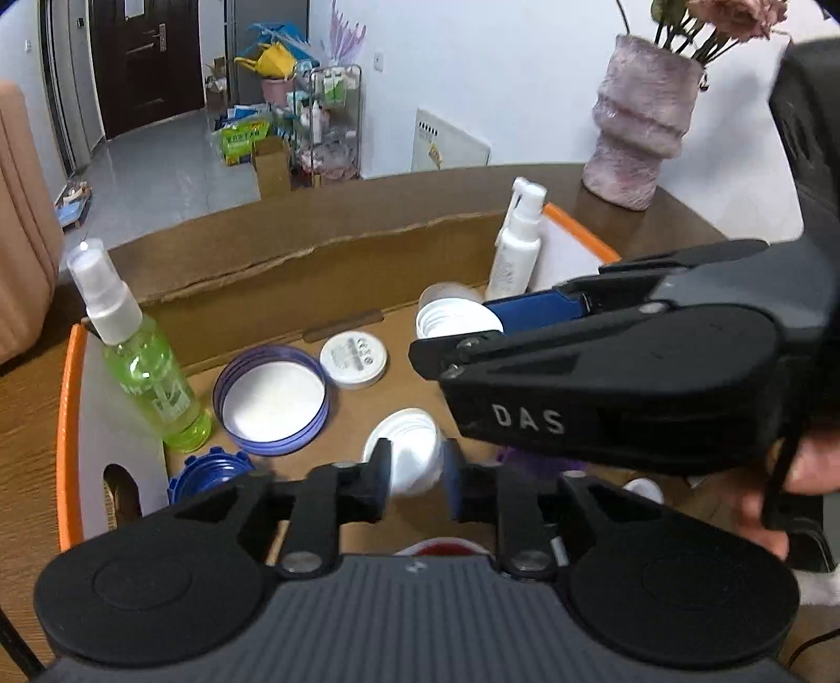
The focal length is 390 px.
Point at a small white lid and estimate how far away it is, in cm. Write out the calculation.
Position in the image: (353, 360)
Edges: (322, 366), (387, 351)
Size in pixels = sqrt((387 - 322)^2 + (366 - 351)^2) = 67 px
Physical size: about 4.0 cm
Distance from the camera = focal length * physical size / size in pixels = 390 * 4.0 / 67 = 23.3 cm
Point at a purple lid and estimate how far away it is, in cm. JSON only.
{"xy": [271, 400], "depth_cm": 21.2}
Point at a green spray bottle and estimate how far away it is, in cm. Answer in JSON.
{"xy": [142, 368], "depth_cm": 14.1}
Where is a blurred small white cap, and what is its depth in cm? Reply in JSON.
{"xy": [407, 455], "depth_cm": 15.2}
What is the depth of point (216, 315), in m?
0.20
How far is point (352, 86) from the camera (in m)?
1.46
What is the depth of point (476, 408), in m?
0.10
